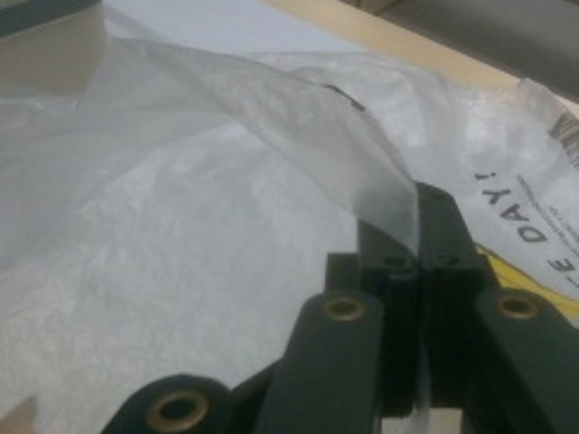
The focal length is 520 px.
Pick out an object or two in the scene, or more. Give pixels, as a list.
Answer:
- film (148,226)

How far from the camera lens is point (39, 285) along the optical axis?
0.868 ft

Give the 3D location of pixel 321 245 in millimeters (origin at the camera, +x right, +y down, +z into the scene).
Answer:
(19, 16, 288)

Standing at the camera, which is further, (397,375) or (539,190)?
(539,190)

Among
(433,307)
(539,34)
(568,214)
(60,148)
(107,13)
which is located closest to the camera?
(433,307)

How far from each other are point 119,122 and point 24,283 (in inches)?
4.65

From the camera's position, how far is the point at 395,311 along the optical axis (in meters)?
0.079

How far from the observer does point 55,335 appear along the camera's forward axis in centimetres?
24.8

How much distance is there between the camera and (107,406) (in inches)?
8.97

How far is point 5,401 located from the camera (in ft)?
0.751

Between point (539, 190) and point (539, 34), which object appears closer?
point (539, 190)

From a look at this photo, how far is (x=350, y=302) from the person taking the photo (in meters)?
0.073

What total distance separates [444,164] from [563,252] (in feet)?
0.281

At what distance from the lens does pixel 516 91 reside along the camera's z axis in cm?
32.9

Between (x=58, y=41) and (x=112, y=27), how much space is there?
0.131 meters

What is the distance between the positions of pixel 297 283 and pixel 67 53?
195mm

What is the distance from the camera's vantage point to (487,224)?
0.936ft

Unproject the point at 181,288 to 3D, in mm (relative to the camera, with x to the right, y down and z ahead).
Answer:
(-52, 35, 267)
